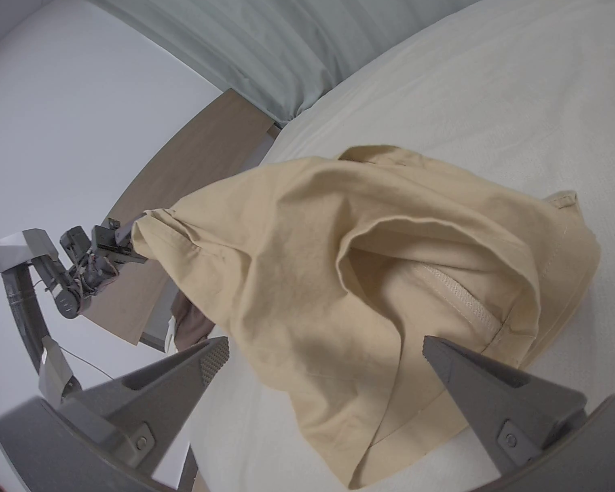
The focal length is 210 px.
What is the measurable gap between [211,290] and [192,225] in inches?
3.70

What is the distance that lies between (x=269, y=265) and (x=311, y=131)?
0.673 m

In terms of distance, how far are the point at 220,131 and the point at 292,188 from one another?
4.120 feet

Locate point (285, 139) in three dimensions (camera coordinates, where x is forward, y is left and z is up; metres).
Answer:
(0.969, 0.117, 0.525)

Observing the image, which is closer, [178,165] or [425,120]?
[425,120]

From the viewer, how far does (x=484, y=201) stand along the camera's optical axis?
0.087 m

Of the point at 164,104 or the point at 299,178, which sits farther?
the point at 164,104

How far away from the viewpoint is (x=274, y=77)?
40.70 inches

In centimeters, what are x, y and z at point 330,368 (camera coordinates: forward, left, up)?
(13.1, -1.4, -8.3)

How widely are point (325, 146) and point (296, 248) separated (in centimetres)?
41.1

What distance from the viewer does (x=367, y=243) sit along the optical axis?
5.09 inches

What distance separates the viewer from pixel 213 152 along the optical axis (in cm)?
104.9

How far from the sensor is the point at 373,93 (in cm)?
44.1

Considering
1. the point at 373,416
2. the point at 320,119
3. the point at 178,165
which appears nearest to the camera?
the point at 373,416

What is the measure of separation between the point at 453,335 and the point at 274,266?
120 mm

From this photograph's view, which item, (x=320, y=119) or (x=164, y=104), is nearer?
(x=320, y=119)

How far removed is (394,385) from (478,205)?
0.402 ft

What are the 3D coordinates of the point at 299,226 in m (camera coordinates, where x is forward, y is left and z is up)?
(0.127, 0.005, 0.012)

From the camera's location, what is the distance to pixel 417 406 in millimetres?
99

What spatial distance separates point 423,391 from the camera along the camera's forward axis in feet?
0.333

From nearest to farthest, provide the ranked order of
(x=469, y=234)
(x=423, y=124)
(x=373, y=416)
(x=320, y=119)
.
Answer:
(x=469, y=234) → (x=373, y=416) → (x=423, y=124) → (x=320, y=119)

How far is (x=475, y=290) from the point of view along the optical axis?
105 mm

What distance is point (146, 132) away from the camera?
908 millimetres
